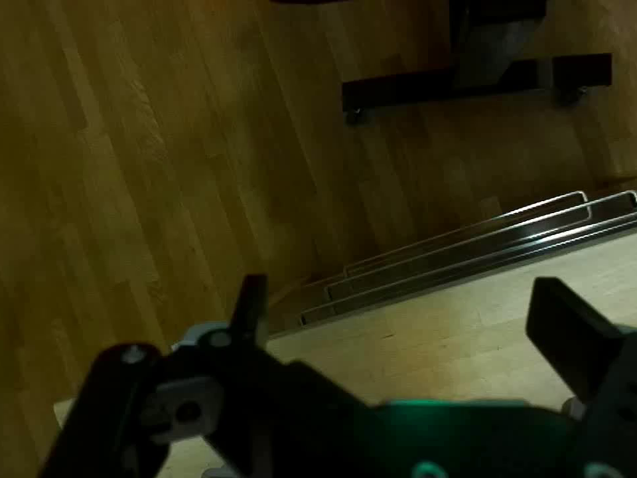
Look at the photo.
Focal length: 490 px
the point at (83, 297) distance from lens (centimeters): 163.9
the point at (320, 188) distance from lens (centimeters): 142.5
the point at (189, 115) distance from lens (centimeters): 150.3
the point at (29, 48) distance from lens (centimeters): 161.8
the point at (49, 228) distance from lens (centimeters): 165.2
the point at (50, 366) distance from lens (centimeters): 168.8
